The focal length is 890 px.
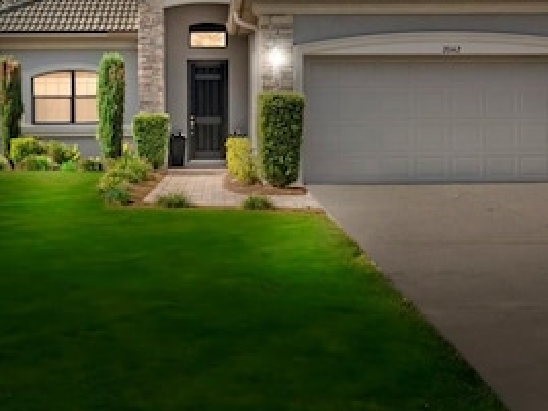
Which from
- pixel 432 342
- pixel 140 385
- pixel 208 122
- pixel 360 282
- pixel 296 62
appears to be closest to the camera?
pixel 140 385

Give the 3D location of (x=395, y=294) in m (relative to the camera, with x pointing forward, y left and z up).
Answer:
(7.63, -1.02, -0.74)

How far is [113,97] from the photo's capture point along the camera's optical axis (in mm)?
21437

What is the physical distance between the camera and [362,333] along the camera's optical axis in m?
6.37

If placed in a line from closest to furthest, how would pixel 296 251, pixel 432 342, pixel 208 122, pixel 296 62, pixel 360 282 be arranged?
1. pixel 432 342
2. pixel 360 282
3. pixel 296 251
4. pixel 296 62
5. pixel 208 122

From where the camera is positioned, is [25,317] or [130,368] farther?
[25,317]

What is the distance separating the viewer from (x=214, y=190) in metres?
16.8

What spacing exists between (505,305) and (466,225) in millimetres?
4676

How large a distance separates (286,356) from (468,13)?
13121 mm

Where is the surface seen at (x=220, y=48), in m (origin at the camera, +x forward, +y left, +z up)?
(23.19, 1.41, 4.14)

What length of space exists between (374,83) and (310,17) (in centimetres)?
182

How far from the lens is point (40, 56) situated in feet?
82.2

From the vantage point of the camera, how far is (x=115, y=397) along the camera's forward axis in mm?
5009

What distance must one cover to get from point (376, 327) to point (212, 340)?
122 centimetres

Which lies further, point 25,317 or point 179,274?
point 179,274

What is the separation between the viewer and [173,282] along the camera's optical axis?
26.6 feet

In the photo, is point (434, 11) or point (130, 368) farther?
point (434, 11)

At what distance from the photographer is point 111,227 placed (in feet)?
37.8

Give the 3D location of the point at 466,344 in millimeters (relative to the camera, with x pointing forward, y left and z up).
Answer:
(6141, -1300, -926)

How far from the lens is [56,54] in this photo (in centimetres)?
2505

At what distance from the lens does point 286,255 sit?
9500mm

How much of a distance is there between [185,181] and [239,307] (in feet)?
38.4

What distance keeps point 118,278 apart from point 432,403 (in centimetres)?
408
